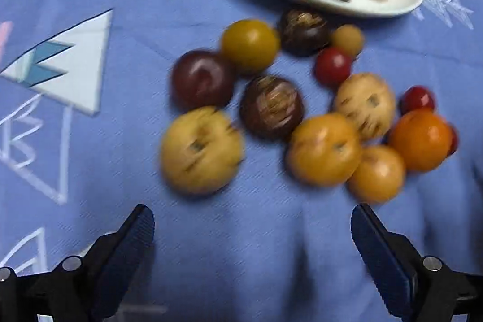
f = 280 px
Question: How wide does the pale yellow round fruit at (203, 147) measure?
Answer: about 4.5 cm

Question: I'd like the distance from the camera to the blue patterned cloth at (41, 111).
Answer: about 15.3 cm

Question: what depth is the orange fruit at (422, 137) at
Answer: about 15.7 cm

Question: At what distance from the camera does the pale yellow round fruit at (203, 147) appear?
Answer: about 13.3 cm

